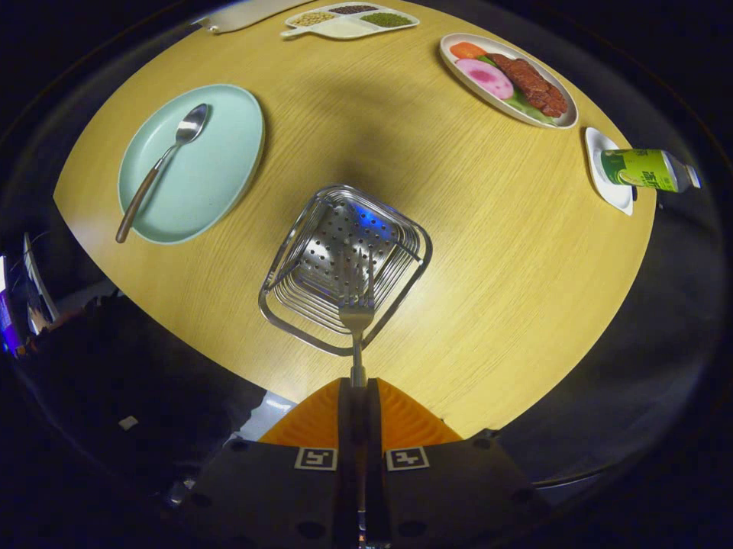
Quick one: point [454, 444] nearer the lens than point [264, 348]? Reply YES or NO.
YES

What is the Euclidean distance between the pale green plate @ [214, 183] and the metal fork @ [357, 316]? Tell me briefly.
I get 8.2 inches.

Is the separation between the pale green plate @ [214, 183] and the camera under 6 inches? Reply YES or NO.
NO

